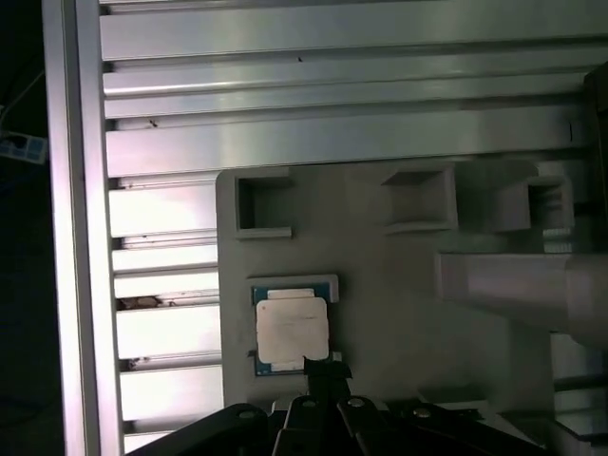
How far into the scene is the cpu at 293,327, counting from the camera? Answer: about 22.8 centimetres
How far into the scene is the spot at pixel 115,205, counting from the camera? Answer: about 24.7 centimetres
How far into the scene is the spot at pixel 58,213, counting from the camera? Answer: about 24.5 centimetres
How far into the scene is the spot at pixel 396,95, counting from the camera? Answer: about 25.9 centimetres
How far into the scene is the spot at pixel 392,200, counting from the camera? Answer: about 24.8 centimetres
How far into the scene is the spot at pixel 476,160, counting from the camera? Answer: about 26.1 centimetres
